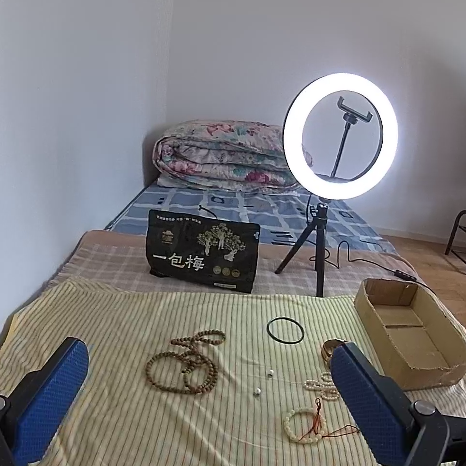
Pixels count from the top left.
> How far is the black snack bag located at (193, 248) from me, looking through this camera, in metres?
0.613 metres
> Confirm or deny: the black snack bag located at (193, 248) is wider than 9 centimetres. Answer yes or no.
yes
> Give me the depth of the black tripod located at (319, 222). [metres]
0.600 metres
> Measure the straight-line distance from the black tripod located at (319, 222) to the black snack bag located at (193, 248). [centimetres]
27.4 centimetres
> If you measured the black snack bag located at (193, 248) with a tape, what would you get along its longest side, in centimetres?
23.6 centimetres
